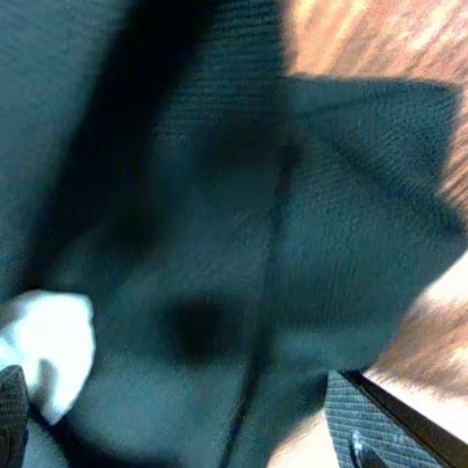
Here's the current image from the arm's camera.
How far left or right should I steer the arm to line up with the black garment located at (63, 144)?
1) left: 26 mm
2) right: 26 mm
1
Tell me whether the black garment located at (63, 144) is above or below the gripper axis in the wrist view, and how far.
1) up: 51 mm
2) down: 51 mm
1
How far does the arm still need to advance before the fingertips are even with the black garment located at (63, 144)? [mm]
15 mm
